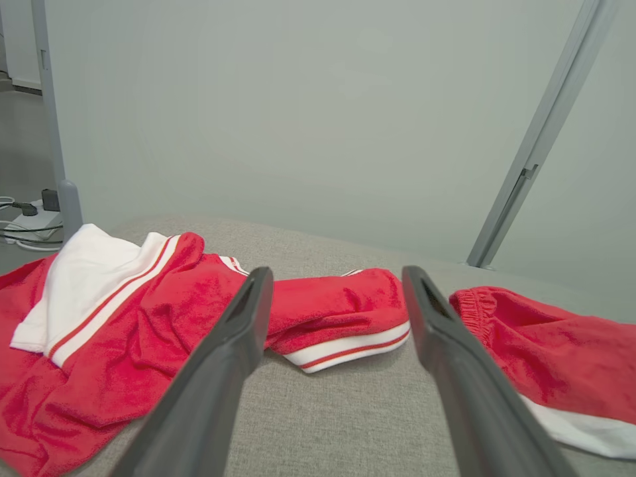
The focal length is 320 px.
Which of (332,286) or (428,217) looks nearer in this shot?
(332,286)

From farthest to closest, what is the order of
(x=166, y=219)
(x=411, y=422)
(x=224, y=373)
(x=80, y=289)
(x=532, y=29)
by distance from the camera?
1. (x=532, y=29)
2. (x=166, y=219)
3. (x=80, y=289)
4. (x=411, y=422)
5. (x=224, y=373)

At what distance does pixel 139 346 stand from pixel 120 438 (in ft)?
0.188

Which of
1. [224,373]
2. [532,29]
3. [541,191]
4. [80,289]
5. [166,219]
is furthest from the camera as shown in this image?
[541,191]

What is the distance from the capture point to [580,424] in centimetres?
21.1

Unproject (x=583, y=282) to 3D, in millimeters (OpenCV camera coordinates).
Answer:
(690, 114, 773)

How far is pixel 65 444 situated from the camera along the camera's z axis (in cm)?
16.3

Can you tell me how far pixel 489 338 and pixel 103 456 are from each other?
26.3cm

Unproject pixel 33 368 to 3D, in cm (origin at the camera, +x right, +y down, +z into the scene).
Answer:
(-17.1, 7.8, 19.8)

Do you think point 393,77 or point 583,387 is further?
point 393,77

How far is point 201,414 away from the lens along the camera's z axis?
0.061 metres

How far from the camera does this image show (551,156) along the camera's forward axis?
26.10 inches

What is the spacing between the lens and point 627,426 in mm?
204

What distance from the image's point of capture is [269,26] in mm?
601

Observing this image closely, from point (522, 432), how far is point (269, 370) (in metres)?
0.199

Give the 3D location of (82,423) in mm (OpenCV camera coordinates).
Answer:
(-125, 98, 171)

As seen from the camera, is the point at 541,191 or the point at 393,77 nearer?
the point at 393,77

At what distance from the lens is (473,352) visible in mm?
67

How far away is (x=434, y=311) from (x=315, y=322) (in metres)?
0.163

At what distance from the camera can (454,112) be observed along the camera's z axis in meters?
0.638

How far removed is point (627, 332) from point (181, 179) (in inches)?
30.28

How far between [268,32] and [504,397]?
0.692m

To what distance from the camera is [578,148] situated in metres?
0.650
